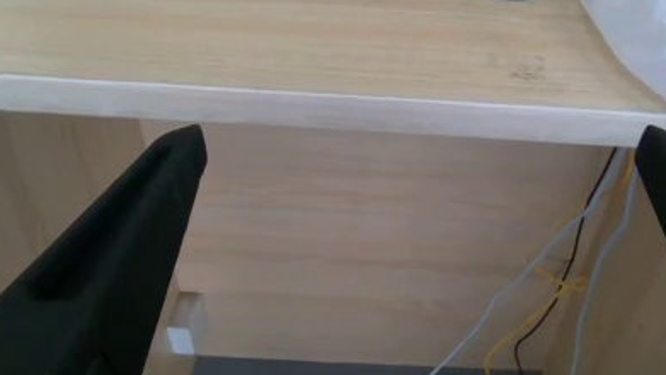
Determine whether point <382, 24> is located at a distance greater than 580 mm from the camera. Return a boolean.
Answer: False
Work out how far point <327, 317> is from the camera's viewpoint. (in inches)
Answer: 42
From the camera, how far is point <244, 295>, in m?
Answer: 1.04
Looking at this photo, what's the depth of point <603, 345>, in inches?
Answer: 33
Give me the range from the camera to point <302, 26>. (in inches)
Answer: 12
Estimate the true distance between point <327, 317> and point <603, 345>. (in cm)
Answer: 49
